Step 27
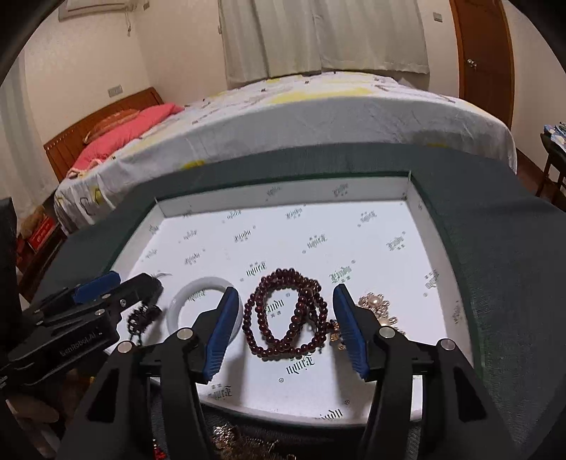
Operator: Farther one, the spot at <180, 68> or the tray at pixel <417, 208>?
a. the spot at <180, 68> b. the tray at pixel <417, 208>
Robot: a
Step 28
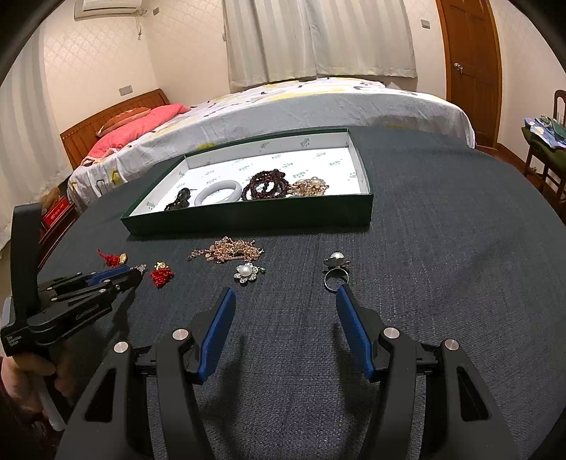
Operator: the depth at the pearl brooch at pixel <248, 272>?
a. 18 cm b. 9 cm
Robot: a
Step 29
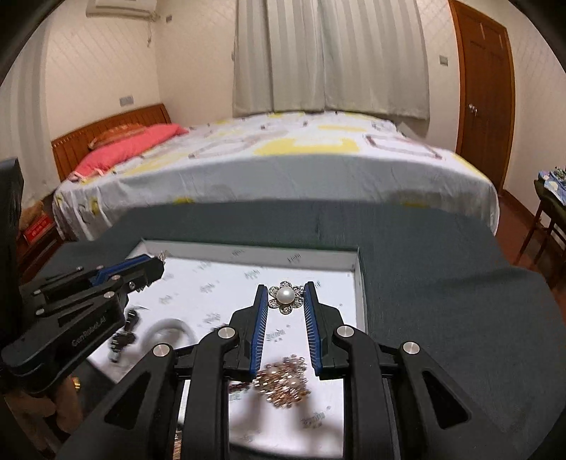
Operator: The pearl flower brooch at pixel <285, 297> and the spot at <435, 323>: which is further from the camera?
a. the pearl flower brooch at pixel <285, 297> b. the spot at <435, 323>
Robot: b
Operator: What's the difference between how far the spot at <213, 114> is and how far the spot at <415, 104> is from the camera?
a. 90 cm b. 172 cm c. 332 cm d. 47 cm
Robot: d
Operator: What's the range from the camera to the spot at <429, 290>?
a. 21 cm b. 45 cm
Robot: a
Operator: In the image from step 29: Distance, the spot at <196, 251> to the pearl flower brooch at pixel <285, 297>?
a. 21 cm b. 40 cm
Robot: a
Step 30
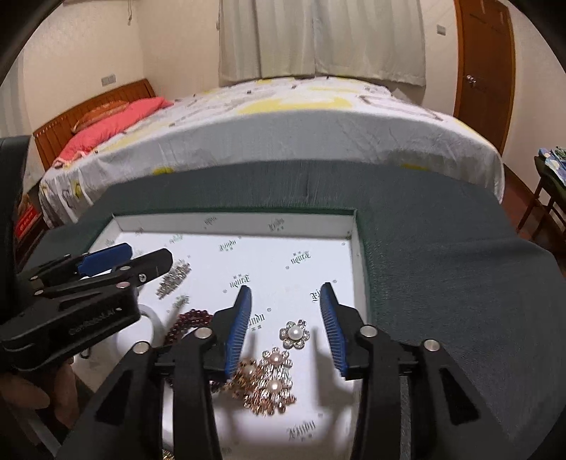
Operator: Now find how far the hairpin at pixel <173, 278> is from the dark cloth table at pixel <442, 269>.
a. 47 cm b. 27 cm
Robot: b
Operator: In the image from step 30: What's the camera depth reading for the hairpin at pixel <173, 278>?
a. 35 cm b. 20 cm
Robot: b
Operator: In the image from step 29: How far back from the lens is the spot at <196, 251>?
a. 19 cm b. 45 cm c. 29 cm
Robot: c
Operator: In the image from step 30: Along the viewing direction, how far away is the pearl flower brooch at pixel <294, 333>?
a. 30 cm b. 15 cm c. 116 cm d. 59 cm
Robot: b
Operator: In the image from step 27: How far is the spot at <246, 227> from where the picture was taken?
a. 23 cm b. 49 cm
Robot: a
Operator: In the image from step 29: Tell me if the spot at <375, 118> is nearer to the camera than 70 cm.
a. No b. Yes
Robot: a
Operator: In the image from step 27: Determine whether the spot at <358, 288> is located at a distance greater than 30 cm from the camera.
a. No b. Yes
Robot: a
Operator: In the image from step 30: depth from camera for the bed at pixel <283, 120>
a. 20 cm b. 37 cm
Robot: b
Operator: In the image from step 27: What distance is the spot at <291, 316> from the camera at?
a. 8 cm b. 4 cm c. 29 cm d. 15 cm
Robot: d
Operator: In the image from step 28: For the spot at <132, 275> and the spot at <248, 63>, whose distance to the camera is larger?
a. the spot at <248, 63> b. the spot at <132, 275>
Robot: a
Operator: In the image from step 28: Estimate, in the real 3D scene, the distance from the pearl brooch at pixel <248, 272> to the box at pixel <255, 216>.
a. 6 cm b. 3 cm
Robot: a
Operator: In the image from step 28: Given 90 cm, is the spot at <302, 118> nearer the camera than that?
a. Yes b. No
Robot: a
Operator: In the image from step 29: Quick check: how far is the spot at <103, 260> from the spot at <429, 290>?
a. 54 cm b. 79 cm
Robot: a
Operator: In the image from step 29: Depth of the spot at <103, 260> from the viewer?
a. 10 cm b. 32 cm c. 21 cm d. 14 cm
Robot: b
